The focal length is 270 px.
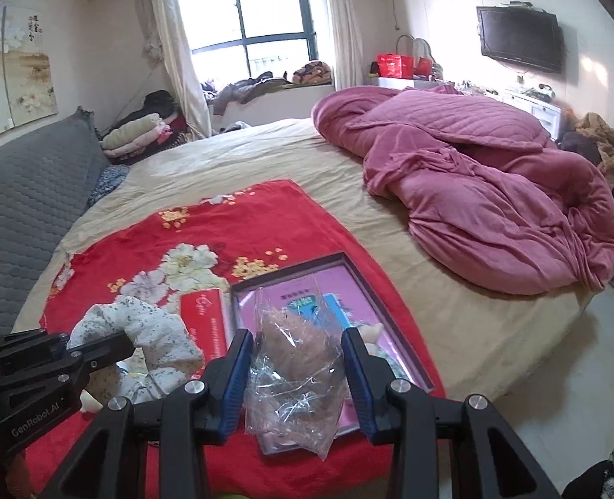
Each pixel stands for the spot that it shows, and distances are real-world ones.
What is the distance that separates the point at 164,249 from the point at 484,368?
29.58 inches

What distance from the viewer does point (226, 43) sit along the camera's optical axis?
257.6 cm

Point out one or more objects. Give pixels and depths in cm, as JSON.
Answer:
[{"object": "shallow dark-rimmed tray", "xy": [297, 266], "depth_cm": 49.4}, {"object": "cloth", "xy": [145, 327], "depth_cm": 14.4}]

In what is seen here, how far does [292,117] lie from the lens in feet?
9.337

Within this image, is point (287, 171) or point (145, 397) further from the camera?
point (287, 171)

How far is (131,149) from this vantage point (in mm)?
1576

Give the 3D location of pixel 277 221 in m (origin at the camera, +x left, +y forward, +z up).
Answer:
(0.075, 0.674, 0.071)

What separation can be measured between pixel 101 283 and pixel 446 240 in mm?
835

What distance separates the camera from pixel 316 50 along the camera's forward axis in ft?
9.728

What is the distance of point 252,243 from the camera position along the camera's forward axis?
61.6 centimetres

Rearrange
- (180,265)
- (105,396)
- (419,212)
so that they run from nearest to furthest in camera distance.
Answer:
(105,396) < (419,212) < (180,265)

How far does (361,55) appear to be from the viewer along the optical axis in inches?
99.26

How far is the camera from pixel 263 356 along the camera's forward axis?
11.2cm

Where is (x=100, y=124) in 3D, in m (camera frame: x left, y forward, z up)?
(1.955, 1.784, 1.249)

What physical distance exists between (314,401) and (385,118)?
3.140ft

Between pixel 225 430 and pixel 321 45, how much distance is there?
13.050 feet

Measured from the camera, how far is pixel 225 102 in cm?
250.4

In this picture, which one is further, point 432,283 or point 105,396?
point 432,283
